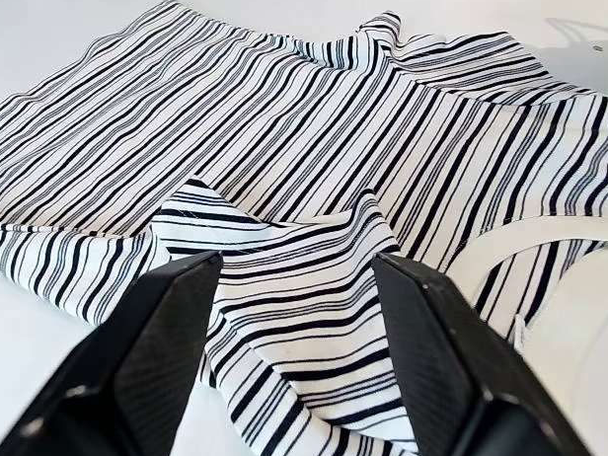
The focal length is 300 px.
**Question:** Is the point at (598, 372) farther from the camera than the point at (568, 258), or is it the other way around?
**Answer:** point at (568, 258)

**Question:** Is the point at (65, 288) less than 10 cm away from where the picture was taken? Return a boolean.
**Answer:** False

**Question:** Could you estimate how far the point at (191, 249) is from the camera, in cm? Round it. Leave out the unit.
**Answer:** 17

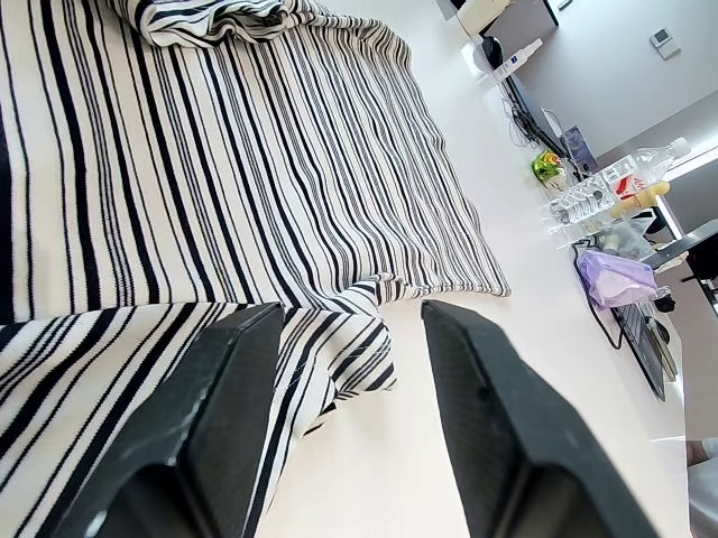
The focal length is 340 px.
**Question:** Is the point at (334, 362) farther from the camera than the point at (407, 154), or is it the other way around?
**Answer:** point at (407, 154)

**Question:** Is the point at (420, 239) less than 19 cm away from where the picture was taken? Return a boolean.
**Answer:** False

**Question:** Could you estimate how far the point at (476, 370) is from the camera, in cm? Round it. Leave out the unit.
**Answer:** 7

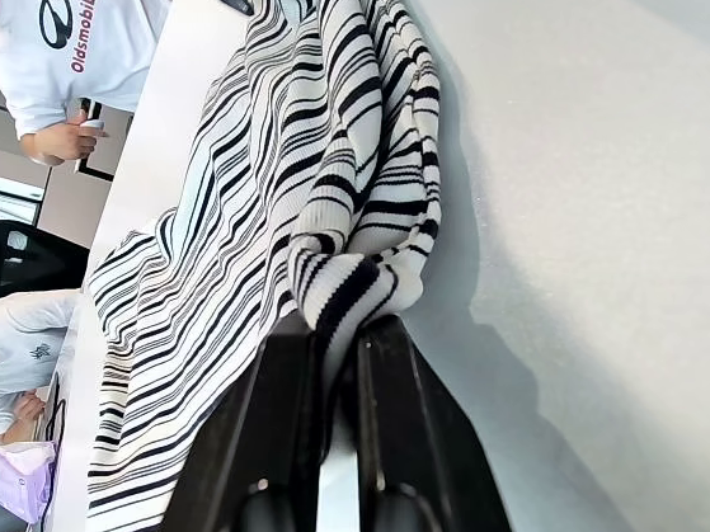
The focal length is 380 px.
**Question:** Is the point at (567, 245) farther from the camera than the point at (286, 414), or is it the other way around?
**Answer:** point at (567, 245)

**Question:** Is the point at (490, 262) less than 14 cm away from where the picture was taken? Return a boolean.
**Answer:** True

**Question:** Could you estimate how far the point at (304, 391) is from the camera, in cm? Round it. Leave out the unit.
**Answer:** 6

